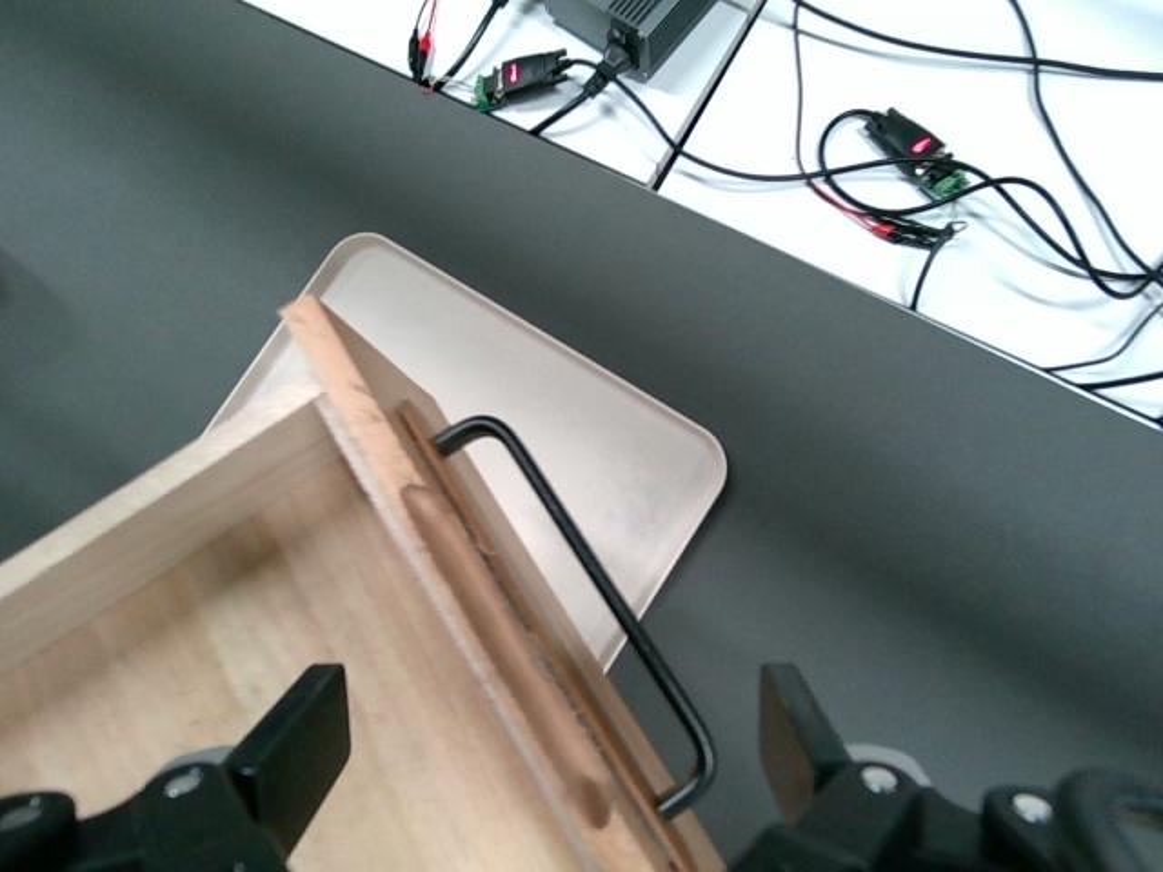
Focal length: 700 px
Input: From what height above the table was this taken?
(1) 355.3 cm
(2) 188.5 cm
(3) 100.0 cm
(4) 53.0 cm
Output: 4
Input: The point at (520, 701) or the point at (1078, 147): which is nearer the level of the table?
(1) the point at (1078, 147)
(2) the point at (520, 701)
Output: 1
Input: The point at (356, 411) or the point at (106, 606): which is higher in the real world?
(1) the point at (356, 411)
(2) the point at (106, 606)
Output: 1
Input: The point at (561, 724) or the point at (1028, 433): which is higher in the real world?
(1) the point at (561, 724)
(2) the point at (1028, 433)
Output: 1
